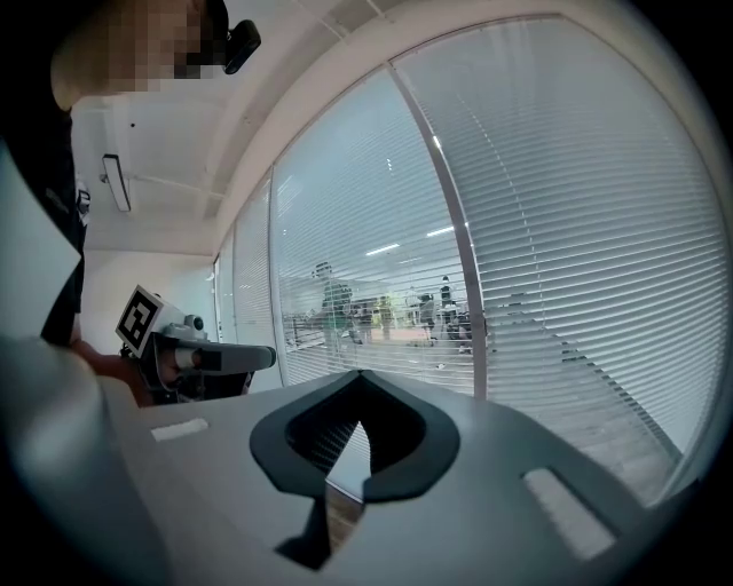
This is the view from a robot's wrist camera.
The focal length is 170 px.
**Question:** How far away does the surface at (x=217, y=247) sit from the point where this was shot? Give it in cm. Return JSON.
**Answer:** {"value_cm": 256.1}

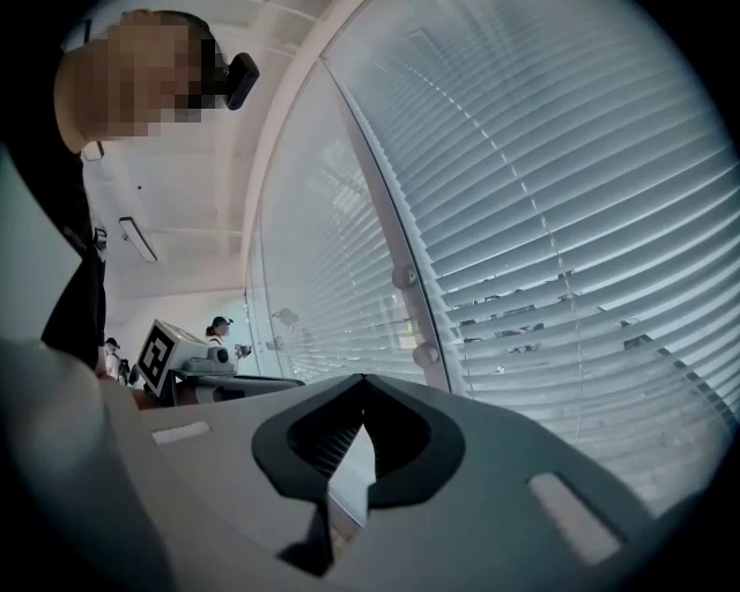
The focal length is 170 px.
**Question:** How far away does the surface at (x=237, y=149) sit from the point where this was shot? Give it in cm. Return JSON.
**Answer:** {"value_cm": 152.0}

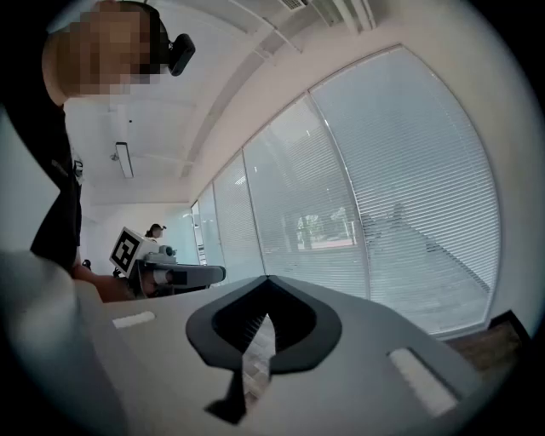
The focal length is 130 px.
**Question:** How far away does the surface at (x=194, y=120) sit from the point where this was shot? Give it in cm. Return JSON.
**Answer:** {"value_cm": 200.7}

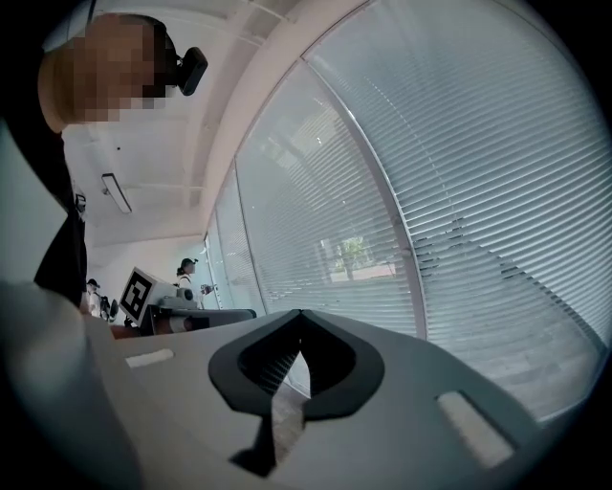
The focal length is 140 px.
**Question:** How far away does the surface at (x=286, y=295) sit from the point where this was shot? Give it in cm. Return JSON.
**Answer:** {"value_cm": 91.0}

